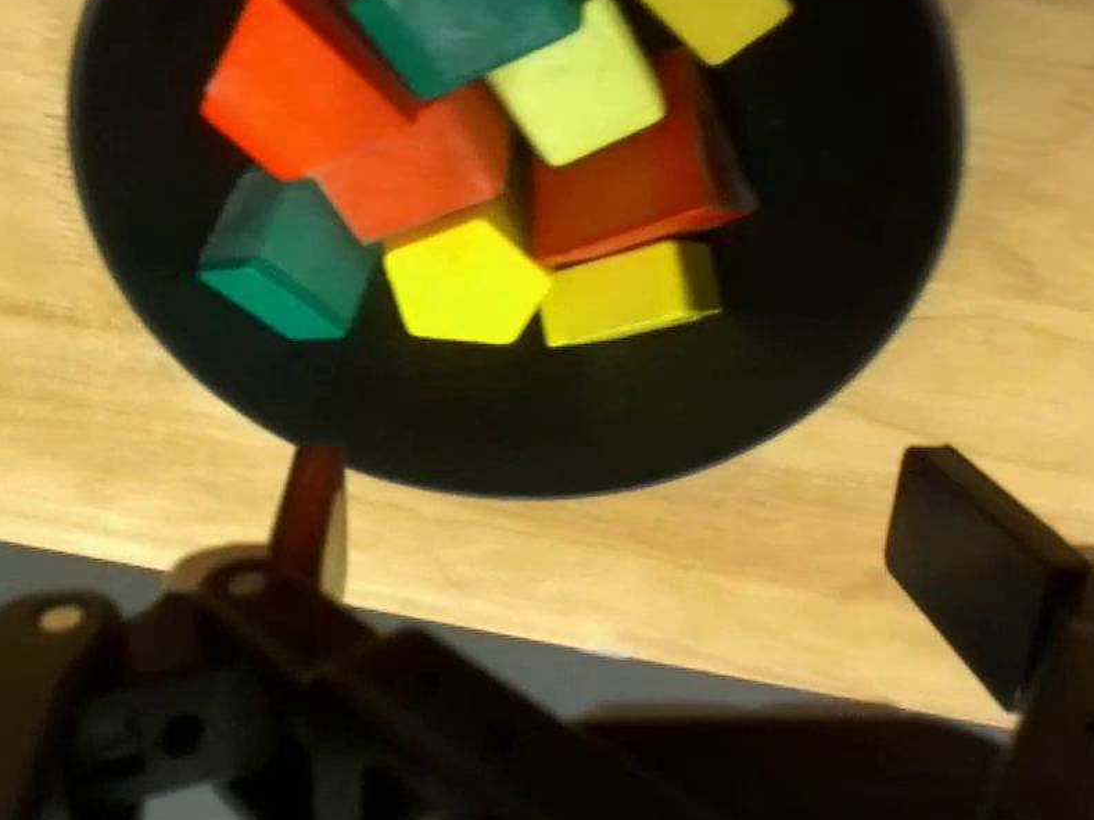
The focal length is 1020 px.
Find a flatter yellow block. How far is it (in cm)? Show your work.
Pixel: (632, 294)
Endpoints: (541, 317), (713, 272)
Size in pixels = sqrt((713 - 541)^2 + (317 - 272)^2) = 178 px
True size: about 4.3 cm
Depth = focal length * true size / size in pixels = 1020 * 4.3 / 178 = 24.6 cm
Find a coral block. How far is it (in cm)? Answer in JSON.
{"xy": [429, 168], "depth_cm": 22.2}
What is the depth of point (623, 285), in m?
0.243
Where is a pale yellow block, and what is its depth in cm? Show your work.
Pixel: (581, 92)
Endpoints: (521, 129), (639, 48)
Size in pixels = sqrt((639 - 521)^2 + (129 - 48)^2) = 143 px
True size: about 2.9 cm
Depth = focal length * true size / size in pixels = 1020 * 2.9 / 143 = 20.7 cm
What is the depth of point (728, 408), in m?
0.246
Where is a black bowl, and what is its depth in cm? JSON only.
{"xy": [512, 425], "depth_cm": 27.0}
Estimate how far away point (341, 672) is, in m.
0.091
